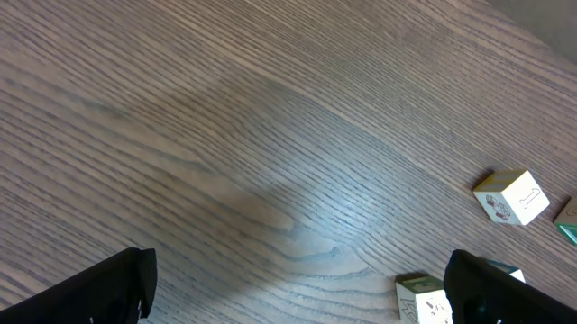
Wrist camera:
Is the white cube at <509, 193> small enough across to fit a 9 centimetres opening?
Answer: yes
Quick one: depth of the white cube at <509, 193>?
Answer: 21.2 centimetres
